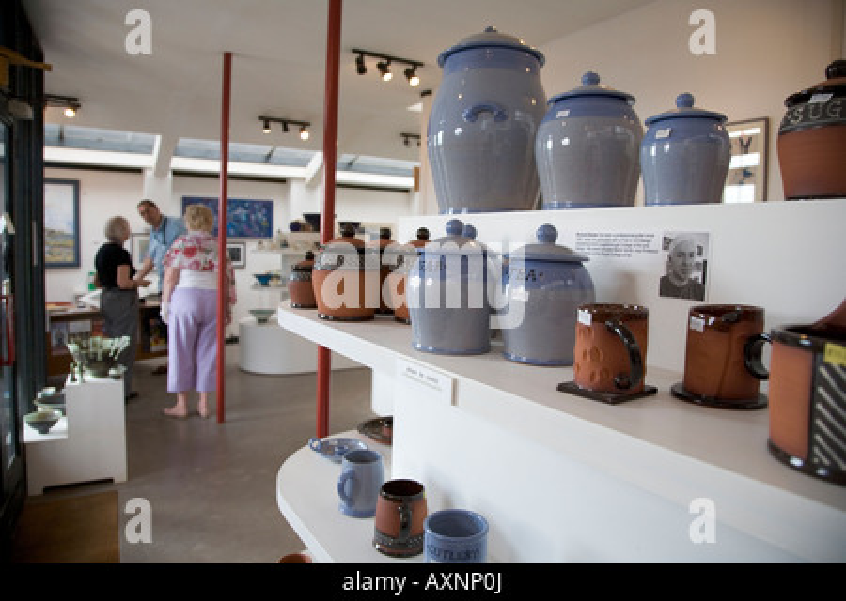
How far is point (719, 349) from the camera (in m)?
0.625
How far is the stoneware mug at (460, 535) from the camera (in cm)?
93.6
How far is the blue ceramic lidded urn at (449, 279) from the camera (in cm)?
87.9
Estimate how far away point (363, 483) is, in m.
1.180
